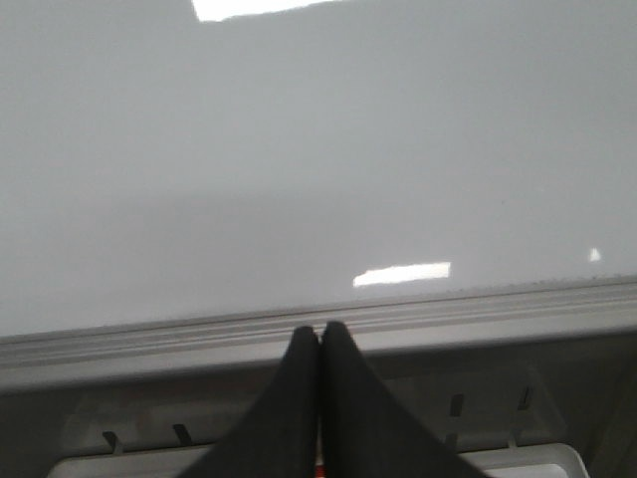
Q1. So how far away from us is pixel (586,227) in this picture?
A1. Approx. 18.7 centimetres.

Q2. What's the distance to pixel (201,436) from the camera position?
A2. Approx. 29.4 centimetres.

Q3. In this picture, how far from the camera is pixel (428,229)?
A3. Approx. 18.9 centimetres.

